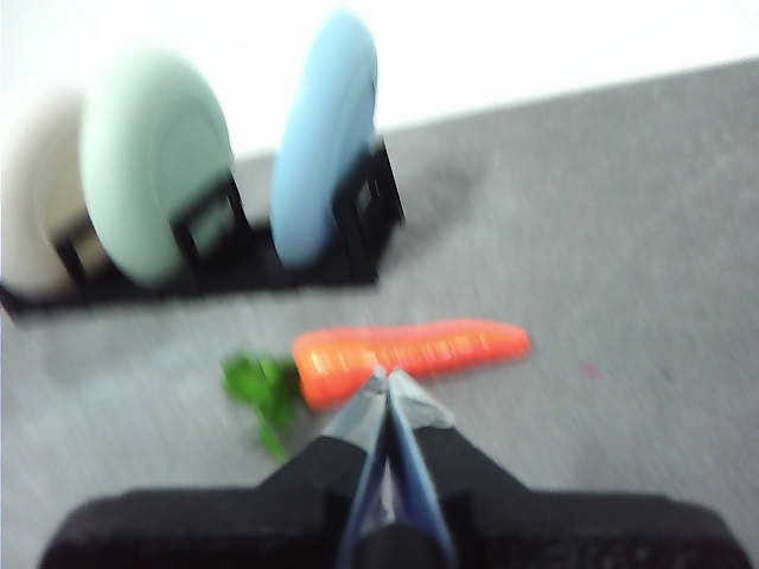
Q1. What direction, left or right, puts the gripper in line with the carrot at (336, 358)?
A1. Left

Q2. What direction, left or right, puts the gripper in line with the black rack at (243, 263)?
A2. Left

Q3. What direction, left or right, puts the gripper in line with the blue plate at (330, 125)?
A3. Left

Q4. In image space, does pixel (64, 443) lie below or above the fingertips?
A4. Below

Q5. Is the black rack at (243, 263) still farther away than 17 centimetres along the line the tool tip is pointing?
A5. Yes

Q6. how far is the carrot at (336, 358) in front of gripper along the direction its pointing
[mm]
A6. 157 millimetres

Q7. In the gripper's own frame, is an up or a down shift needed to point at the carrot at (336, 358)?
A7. Down

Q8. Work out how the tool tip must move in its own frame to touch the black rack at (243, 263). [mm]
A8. Left 135 millimetres, then down 92 millimetres, then forward 356 millimetres

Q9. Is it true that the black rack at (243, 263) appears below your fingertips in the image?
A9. No

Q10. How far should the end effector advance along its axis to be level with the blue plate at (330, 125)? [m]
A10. 0.256 metres

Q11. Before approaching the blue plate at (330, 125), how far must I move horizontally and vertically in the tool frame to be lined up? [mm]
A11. Left 38 millimetres, then up 41 millimetres

